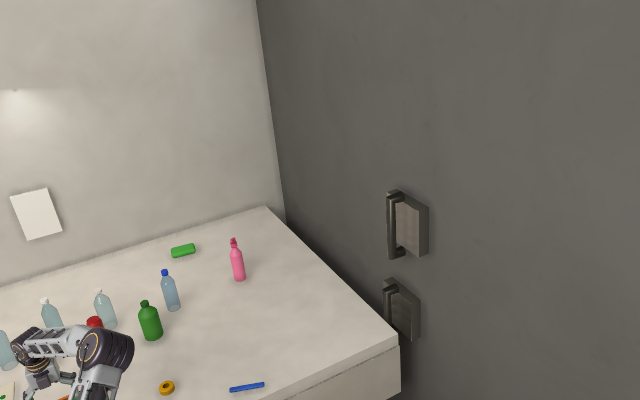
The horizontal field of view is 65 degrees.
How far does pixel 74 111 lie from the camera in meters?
2.475

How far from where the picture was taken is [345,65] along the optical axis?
205.0 centimetres

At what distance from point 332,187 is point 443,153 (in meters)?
0.927

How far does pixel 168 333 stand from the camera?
2.157 metres

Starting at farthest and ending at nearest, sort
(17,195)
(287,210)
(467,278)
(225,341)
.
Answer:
(287,210) > (17,195) > (225,341) > (467,278)

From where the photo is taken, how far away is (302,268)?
2.506m

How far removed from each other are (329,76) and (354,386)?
1310mm

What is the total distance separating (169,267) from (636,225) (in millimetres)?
2148

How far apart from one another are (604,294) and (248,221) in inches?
82.57

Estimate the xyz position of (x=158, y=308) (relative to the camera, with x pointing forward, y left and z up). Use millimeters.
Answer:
(2321, 750, -504)

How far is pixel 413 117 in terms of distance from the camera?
1.740m

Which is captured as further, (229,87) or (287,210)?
(287,210)

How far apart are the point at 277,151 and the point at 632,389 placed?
2.237 meters

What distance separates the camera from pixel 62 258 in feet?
8.877

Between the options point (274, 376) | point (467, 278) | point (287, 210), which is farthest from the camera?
point (287, 210)

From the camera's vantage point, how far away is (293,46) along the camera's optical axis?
244.0 cm

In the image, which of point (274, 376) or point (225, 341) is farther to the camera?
point (225, 341)

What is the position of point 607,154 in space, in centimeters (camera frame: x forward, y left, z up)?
(113.2, -65.1, 10.3)

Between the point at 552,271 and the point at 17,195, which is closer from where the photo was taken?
the point at 552,271

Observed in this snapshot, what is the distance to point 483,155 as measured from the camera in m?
1.486

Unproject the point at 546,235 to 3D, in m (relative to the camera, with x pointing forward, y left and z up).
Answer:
(1.359, -0.616, -0.097)

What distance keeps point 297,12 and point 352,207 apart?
36.88 inches

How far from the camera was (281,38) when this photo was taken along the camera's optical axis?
253.9cm
